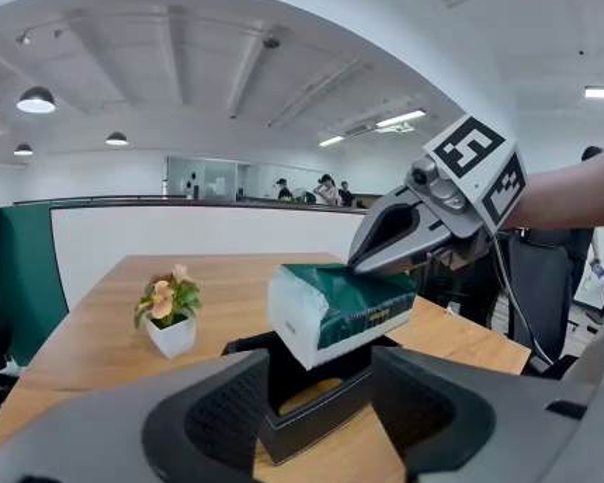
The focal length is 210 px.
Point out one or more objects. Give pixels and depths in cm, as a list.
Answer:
- box (316, 405): 17.7 cm

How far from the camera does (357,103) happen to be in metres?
4.188

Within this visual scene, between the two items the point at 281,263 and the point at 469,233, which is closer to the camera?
the point at 469,233

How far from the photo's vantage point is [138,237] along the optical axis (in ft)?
2.685

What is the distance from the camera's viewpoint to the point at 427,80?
4.469ft

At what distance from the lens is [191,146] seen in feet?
16.173

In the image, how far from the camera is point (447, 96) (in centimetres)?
149.7

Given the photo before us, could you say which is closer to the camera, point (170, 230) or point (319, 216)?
point (170, 230)

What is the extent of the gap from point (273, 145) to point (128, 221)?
5534mm

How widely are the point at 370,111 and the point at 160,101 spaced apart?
17.115 ft

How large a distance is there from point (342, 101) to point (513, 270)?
4925 mm

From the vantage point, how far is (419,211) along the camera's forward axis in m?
0.196

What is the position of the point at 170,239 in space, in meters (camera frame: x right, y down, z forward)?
(-0.592, -0.009, 0.880)

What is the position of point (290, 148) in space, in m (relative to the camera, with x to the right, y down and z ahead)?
(-0.363, -2.688, 5.802)

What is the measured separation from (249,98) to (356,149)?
323.1 centimetres

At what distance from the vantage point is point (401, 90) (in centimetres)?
329.7

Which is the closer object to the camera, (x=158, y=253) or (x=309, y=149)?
(x=158, y=253)

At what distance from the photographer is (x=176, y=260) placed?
822 millimetres
